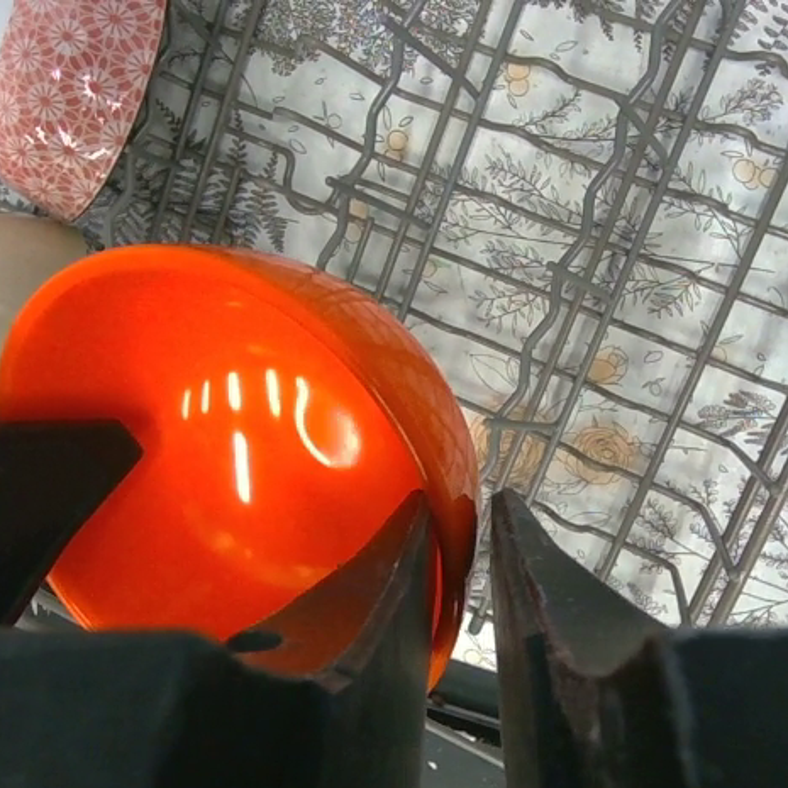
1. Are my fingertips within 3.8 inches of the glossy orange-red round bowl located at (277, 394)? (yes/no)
Yes.
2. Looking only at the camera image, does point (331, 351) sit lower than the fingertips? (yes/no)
No.
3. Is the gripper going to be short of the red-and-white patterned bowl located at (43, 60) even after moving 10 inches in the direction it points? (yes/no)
No.
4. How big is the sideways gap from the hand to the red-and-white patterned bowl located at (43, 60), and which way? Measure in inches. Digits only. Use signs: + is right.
-5.9
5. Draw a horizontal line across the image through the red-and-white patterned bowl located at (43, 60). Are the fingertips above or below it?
Below.
